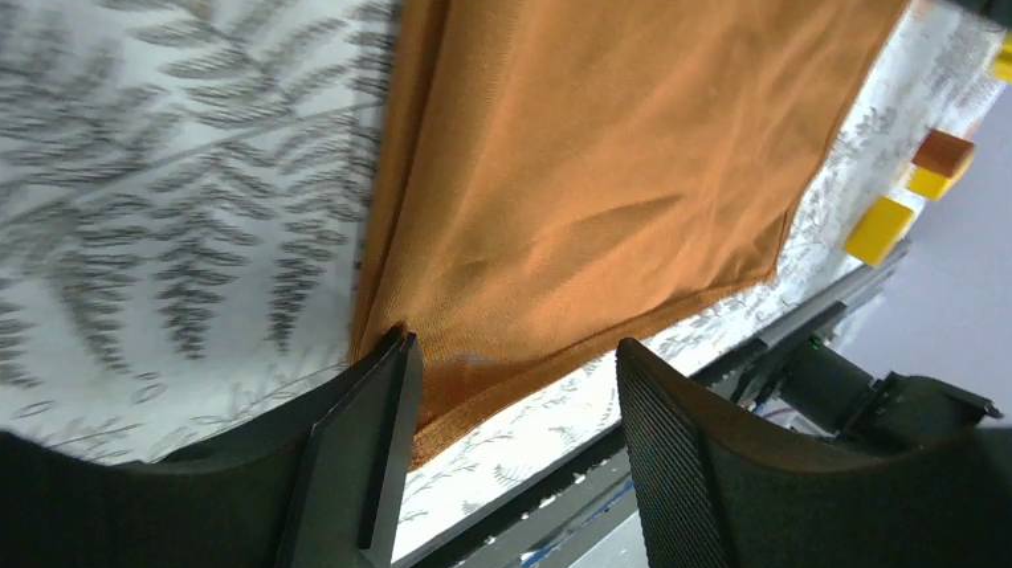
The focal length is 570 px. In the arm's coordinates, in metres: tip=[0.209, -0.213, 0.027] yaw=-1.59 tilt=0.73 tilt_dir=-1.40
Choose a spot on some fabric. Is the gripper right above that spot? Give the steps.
Fabric: at (628, 80)
Going straight down, the gripper lands at: (472, 306)
Error right in the image ≈ 0.056 m
Error up in the image ≈ 0.049 m
Image right, in the arm's axes = (cos(yaw), sin(yaw)) = (cos(-1.59), sin(-1.59)) = (-0.019, -1.000)
Image up, in the arm's axes = (-sin(yaw), cos(yaw)) = (1.000, -0.019)
Move = error right · image right + error up · image up = 0.056 · (-0.019, -1.000) + 0.049 · (1.000, -0.019) = (0.048, -0.057) m
New position = tip + move = (0.209, -0.213) + (0.048, -0.057) = (0.257, -0.270) m
Distance to move = √(0.048² + (-0.057)²) = 0.075 m
Lined up (within 0.02 m)? 0.075 ≥ 0.02, so no
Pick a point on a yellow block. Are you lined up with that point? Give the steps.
Yellow block: at (878, 232)
Going straight down, the gripper lands at: (472, 306)
Error right in the image ≈ 0.376 m
Error up in the image ≈ -0.161 m (measured in the arm's xy plane; from this camera angle, the point appears above the landing spot)
Image right, in the arm's axes = (cos(yaw), sin(yaw)) = (cos(-1.59), sin(-1.59)) = (-0.019, -1.000)
Image up, in the arm's axes = (-sin(yaw), cos(yaw)) = (1.000, -0.019)
Move = error right · image right + error up · image up = 0.376 · (-0.019, -1.000) + (-0.161) · (1.000, -0.019) = (-0.168, -0.373) m
New position = tip + move = (0.209, -0.213) + (-0.168, -0.373) = (0.041, -0.586) m
Distance to move = √((-0.168)² + (-0.373)²) = 0.409 m
Lined up (within 0.02 m)? 0.409 ≥ 0.02, so no
